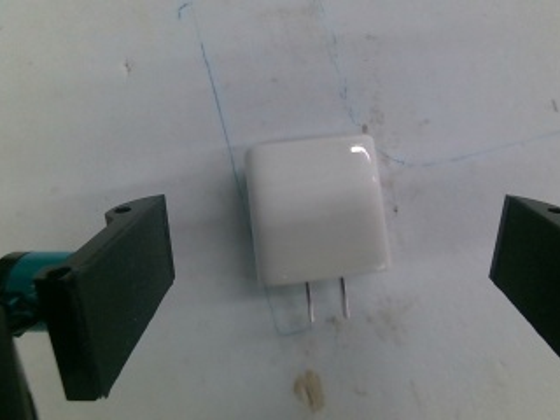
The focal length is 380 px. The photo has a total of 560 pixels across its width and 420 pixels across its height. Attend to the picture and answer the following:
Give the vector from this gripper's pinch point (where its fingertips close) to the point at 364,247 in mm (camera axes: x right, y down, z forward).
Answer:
(14, 5, 16)

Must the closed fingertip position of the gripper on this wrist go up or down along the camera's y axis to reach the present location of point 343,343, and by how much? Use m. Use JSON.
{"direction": "down", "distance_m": 0.046}

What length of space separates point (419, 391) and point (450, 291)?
0.042 meters

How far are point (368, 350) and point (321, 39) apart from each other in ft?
0.435

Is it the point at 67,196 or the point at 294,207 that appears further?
the point at 67,196

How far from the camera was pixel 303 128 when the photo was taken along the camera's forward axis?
0.160 meters

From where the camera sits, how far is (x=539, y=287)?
0.277 ft

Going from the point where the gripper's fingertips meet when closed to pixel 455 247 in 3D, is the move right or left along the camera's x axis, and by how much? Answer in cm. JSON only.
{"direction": "right", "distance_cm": 5.8}

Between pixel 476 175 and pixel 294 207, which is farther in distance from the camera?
pixel 476 175

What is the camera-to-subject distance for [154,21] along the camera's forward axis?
16.5cm

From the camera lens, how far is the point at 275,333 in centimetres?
15.1

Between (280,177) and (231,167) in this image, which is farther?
(231,167)

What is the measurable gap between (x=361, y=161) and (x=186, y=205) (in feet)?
0.238

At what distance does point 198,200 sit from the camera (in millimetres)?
157

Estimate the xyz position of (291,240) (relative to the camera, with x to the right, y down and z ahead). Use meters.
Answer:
(0.004, 0.010, 0.130)

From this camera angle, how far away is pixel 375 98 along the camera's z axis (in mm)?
161

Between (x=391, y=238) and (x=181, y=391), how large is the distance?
10.3 centimetres

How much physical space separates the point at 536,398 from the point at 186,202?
0.163 meters

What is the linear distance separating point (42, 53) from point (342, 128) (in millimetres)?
130

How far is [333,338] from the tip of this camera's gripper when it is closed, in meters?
0.059

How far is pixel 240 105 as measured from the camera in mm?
161

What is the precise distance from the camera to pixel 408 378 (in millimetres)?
149

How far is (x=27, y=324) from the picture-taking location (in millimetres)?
71

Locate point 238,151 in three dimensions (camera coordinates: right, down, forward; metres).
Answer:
(-0.017, -0.024, 0.159)

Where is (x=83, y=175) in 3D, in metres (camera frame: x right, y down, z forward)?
(-0.080, -0.014, 0.158)
